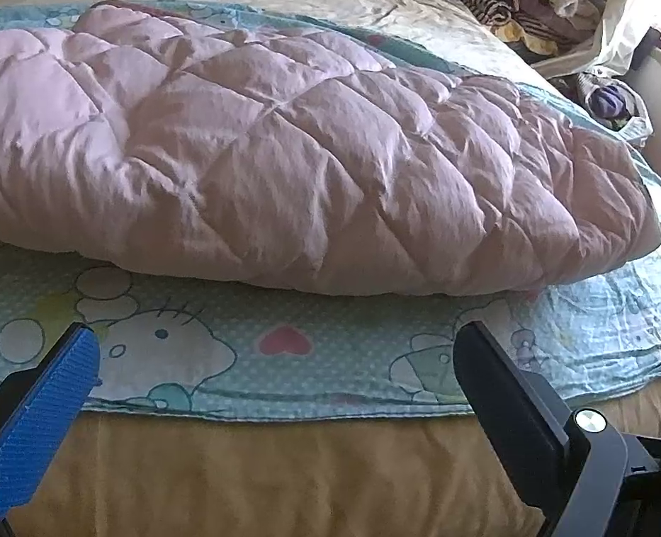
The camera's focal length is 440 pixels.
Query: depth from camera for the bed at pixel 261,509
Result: 19.6 cm
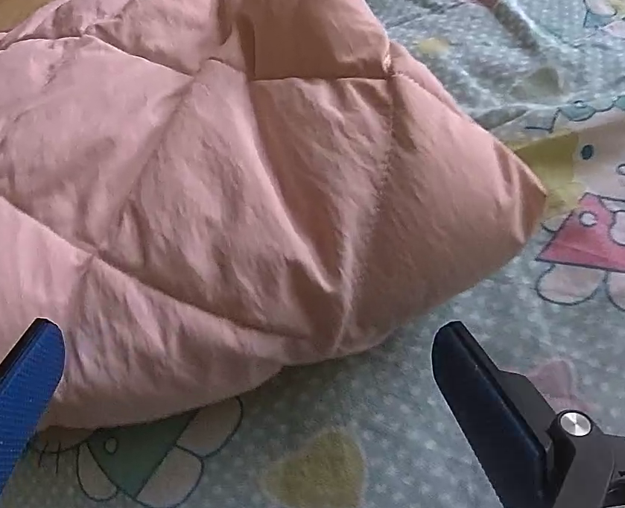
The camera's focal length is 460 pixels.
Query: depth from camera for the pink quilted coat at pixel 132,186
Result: 11.6 cm
